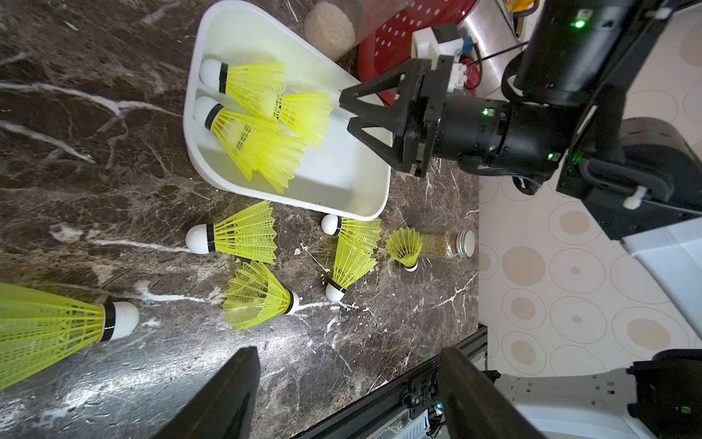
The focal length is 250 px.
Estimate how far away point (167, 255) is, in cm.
22.9
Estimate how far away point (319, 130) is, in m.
0.29
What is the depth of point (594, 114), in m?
0.17
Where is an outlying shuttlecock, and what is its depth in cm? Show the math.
Pixel: (257, 297)
Edge pixels: (246, 263), (266, 319)
Span in the image = sqrt((266 - 246)^2 + (319 - 263)^2) = 59 px
True span: about 6.6 cm
Depth = focal length * true span / span in the image = 250 * 6.6 / 59 = 28.0 cm
